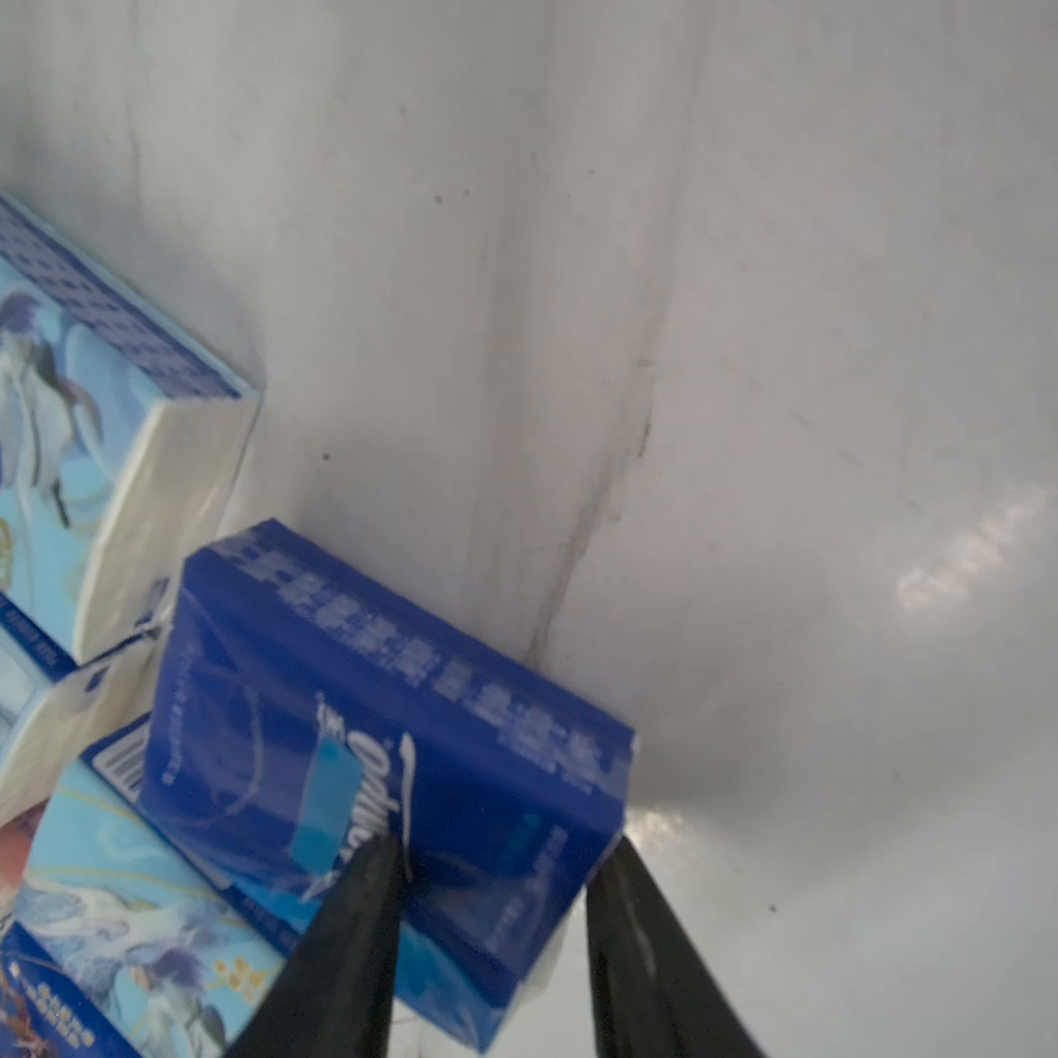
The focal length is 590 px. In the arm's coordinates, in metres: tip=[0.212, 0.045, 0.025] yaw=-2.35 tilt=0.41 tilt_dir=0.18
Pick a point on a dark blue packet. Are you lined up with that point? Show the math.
Dark blue packet: at (383, 733)
Spot straight below the gripper: (495, 866)
Error right in the picture ≈ -0.013 m
Error up in the picture ≈ 0.026 m
Picture right, in the arm's axes = (cos(yaw), sin(yaw)) = (cos(-2.35), sin(-2.35)) = (-0.703, -0.711)
Picture up, in the arm's axes = (-sin(yaw), cos(yaw)) = (0.711, -0.703)
Move = error right · picture right + error up · picture up = -0.013 · (-0.703, -0.711) + 0.026 · (0.711, -0.703) = (0.028, -0.009) m
Target = tip + move = (0.212, 0.045) + (0.028, -0.009) = (0.240, 0.036) m
Length of the move = √(0.028² + (-0.009)²) = 0.029 m
Lined up (within 0.02 m)? 0.029 ≥ 0.02, so no
